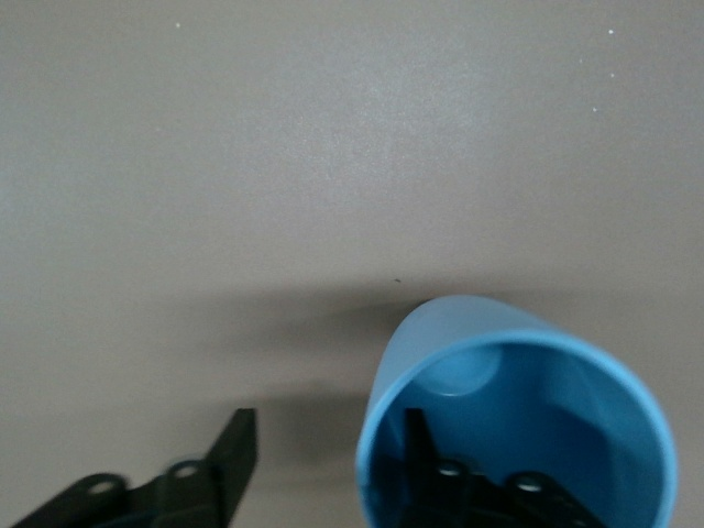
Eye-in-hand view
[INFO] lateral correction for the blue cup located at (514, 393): right
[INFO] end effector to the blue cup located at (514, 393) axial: 25 mm
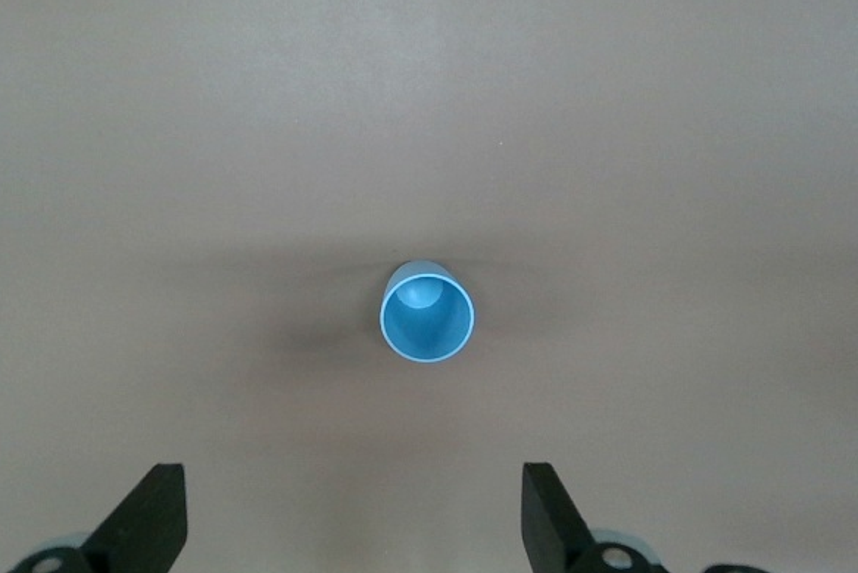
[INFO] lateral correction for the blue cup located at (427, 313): right
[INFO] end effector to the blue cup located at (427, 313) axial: 406 mm
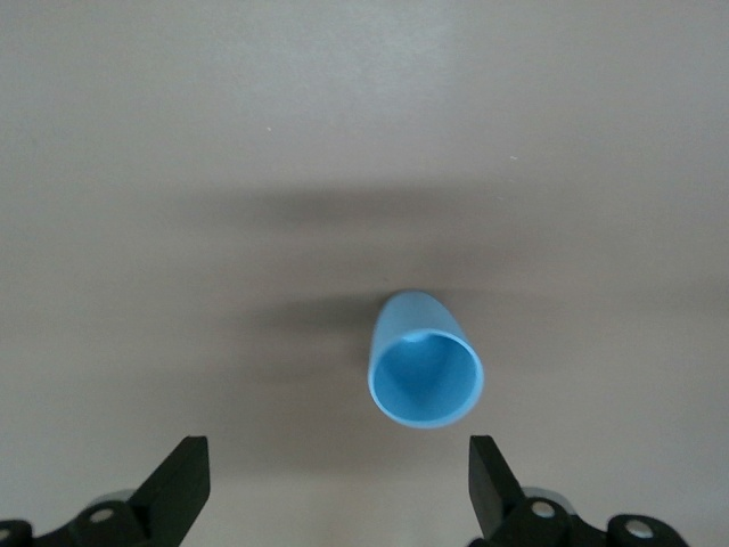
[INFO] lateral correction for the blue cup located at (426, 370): right
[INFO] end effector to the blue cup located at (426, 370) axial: 221 mm
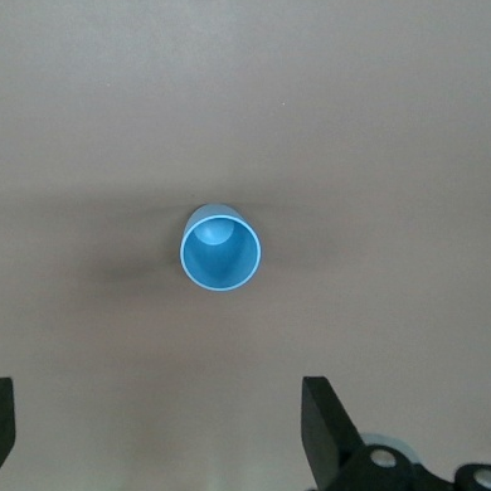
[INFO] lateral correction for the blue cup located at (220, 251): right
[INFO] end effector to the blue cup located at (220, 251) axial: 405 mm
